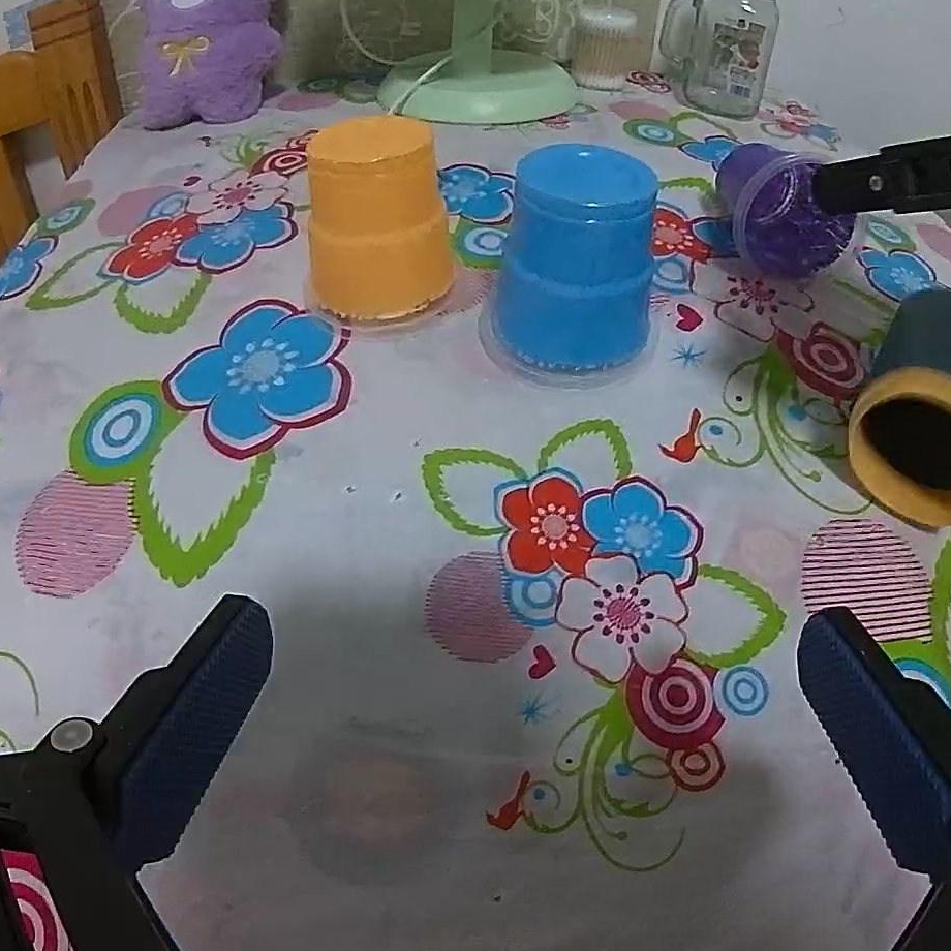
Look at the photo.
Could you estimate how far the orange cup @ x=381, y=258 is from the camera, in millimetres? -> 246 mm from the camera.
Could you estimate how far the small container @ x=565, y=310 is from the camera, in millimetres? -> 234 mm from the camera.
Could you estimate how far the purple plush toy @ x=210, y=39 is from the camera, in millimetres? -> 405 mm from the camera.
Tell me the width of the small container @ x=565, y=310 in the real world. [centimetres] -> Close to 5.7 cm.
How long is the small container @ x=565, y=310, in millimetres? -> I'd guess 92 mm.
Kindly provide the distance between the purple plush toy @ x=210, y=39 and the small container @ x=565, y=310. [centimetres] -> Roughly 42.2 cm.
